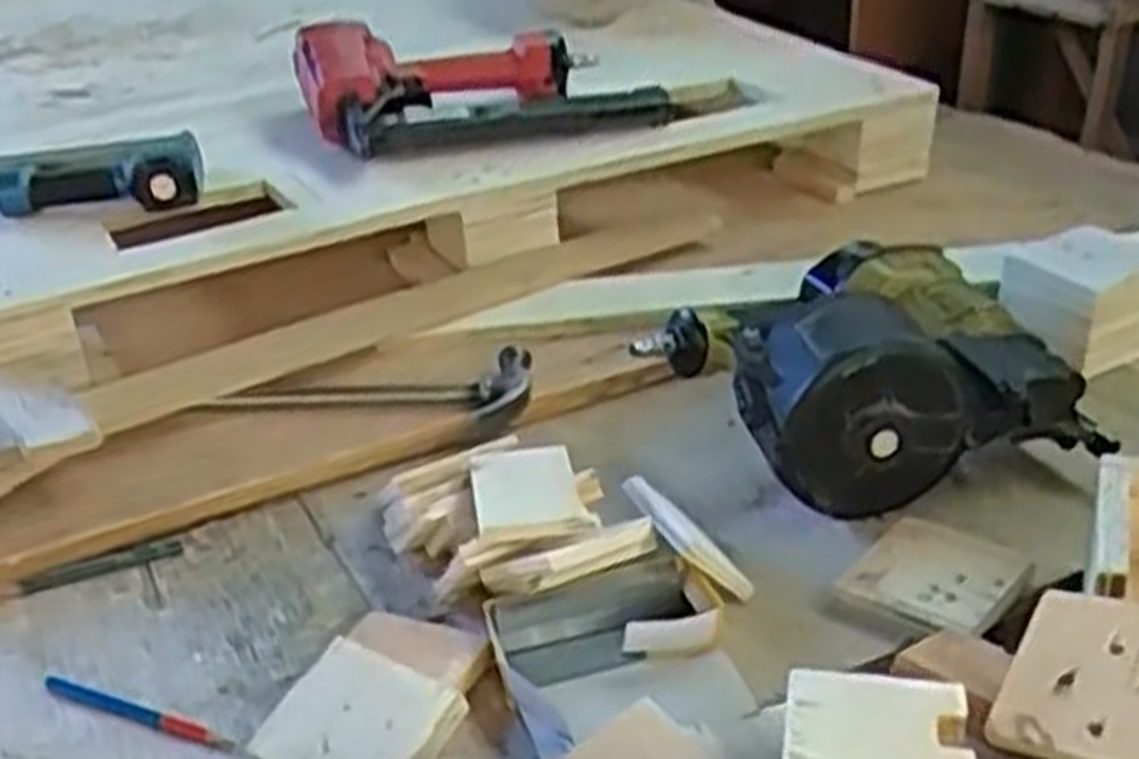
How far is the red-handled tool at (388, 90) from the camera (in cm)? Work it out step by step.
Edge pixels: (299, 88), (667, 90)
True span parallel to the image plane ≈ 34.5 cm
Span in the image = sqrt((667 - 299)^2 + (90 - 88)^2) = 368 px
Focal length ≈ 1310 px
Distance from the camera = focal length * true span / span in the image = 1310 * 34.5 / 368 = 122.8 cm
